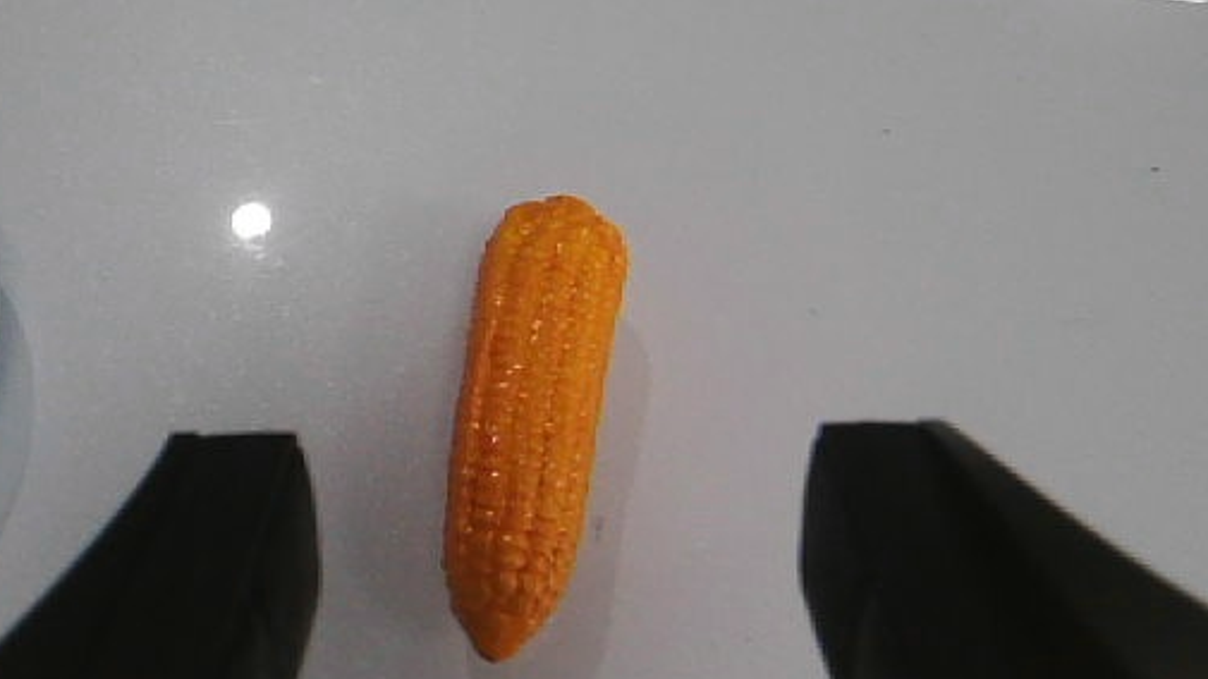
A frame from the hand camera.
<question>What's the distance from my viewpoint to the corn in mm? Reply in plain English.</question>
<answer>Maybe 357 millimetres.</answer>
<question>Longest visible extent of the corn in mm? Reply in plain English.</question>
<answer>Maybe 136 millimetres.</answer>
<question>Grasp planning: width of the corn in mm? Reply in plain English.</question>
<answer>roughly 40 millimetres</answer>
